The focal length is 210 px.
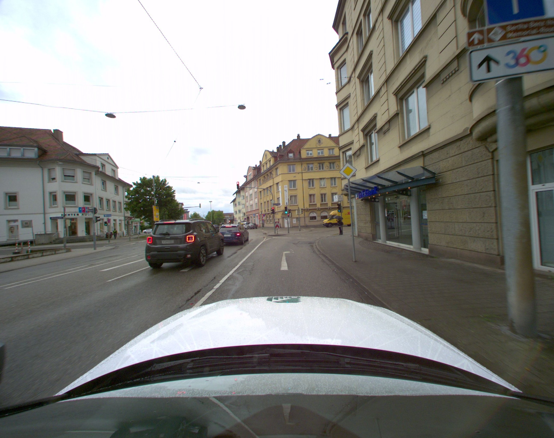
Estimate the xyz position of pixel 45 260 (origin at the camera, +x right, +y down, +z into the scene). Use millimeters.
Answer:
(-13908, 2484, 12263)

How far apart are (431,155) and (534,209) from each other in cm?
320

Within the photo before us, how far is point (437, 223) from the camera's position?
6884 millimetres

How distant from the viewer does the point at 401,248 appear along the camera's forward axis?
8839mm

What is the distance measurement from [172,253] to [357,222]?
12.1m

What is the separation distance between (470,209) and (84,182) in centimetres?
4202

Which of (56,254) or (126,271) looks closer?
(126,271)

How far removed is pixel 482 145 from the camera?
5.25 metres

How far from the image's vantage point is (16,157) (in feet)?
90.7

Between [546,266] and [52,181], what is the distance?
43956 millimetres

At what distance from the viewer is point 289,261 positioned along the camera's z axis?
7.58 m

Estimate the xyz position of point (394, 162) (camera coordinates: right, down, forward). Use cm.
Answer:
(514, -245, 938)

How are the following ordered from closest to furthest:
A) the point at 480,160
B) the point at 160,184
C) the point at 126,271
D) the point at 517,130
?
the point at 517,130 → the point at 480,160 → the point at 126,271 → the point at 160,184

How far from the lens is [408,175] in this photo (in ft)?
23.9

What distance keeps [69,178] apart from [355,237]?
125ft

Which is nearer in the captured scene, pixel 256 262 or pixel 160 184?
pixel 256 262

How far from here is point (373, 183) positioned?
28.4 feet

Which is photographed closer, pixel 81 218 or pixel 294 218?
pixel 81 218

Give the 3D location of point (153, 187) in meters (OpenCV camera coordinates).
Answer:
(-21.82, -5.18, 35.44)

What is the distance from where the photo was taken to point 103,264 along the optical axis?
29.8ft

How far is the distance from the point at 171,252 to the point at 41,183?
121ft

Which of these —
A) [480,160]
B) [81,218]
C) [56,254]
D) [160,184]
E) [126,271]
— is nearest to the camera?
[480,160]

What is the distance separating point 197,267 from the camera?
691 centimetres
